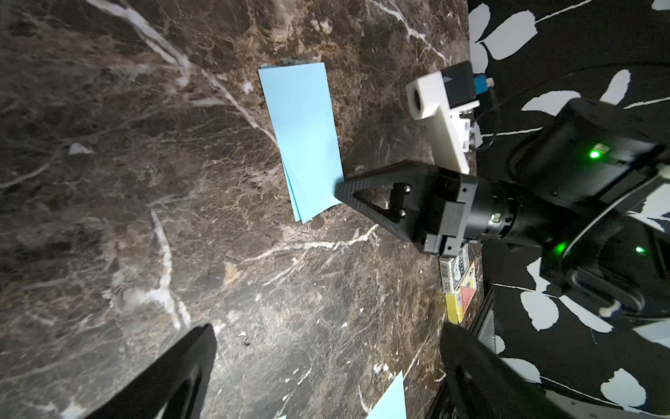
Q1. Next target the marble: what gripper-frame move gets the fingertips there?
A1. left by 100mm, up by 9mm, forward by 49mm

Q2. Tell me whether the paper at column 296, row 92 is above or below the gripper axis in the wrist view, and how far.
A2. up by 77mm

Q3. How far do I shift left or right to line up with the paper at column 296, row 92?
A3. left by 28mm

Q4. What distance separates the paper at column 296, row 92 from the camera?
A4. about 201mm

